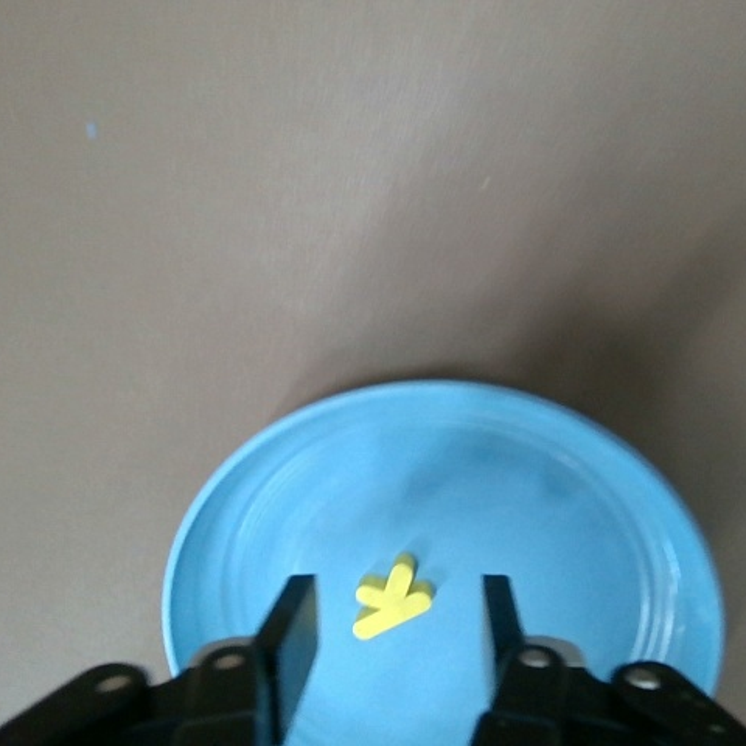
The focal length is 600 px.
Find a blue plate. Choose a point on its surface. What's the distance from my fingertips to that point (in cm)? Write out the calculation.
Where the fingertips would meet: at (397, 607), depth ≈ 16.4 cm
Blue plate: at (473, 477), depth ≈ 21.0 cm
Ahead = object depth - fingertip depth = 21.0 - 16.4 = 4.6 cm
Right of the fingertips ≈ 2.4 cm
Down from the fingertips ≈ -2.8 cm
Distance = √(ahead² + right² + down²) = √(4.6² + 2.4² + (-2.8)²) = 5.9 cm
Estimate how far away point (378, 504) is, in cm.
21.6
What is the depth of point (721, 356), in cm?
20.3
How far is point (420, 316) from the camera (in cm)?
20.5
